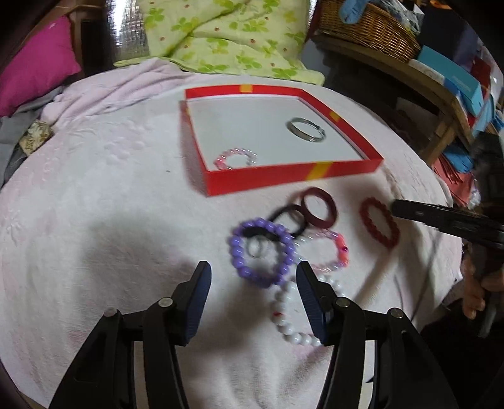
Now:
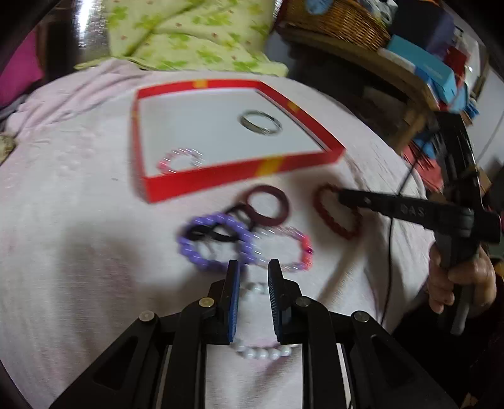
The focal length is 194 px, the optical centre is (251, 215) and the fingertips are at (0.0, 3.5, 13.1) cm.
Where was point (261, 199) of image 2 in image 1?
[313, 201]
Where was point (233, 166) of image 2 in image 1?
[287, 168]
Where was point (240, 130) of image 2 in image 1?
[288, 135]
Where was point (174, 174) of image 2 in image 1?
[234, 171]
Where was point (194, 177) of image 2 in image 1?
[252, 175]
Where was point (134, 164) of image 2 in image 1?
[188, 159]
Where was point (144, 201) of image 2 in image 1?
[201, 194]
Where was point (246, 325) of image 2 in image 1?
[294, 313]
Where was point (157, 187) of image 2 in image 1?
[216, 181]
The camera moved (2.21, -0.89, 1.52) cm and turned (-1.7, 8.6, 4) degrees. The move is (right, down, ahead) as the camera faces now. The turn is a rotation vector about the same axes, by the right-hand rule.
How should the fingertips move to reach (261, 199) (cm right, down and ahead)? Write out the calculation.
Match in image 1: (313, 201)
Lens distortion: too large to triangulate
Estimated depth ≈ 19.3 cm
Right of the camera = (x - centre x) · depth / focal length = (261 - 251) · 19.3 / 194 = 1.0 cm
Down from the camera = (y - centre y) · depth / focal length = (199 - 215) · 19.3 / 194 = -1.6 cm
Offset = (right, down, depth) - fingertips = (1.0, -1.6, 19.3) - (0.0, 3.5, 13.1) = (1.0, -5.1, 6.2) cm
Between the fingers? no
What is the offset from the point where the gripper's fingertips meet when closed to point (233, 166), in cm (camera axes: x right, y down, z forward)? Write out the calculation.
Match in image 1: (287, 168)
Lens distortion: too large to triangulate
Estimated depth ≈ 17.5 cm
Right of the camera ≈ -1.7 cm
Down from the camera ≈ -4.6 cm
Offset = (right, down, depth) - fingertips = (-1.7, -4.6, 17.5) - (0.0, 3.5, 13.1) = (-1.7, -8.1, 4.4) cm
Between the fingers? no
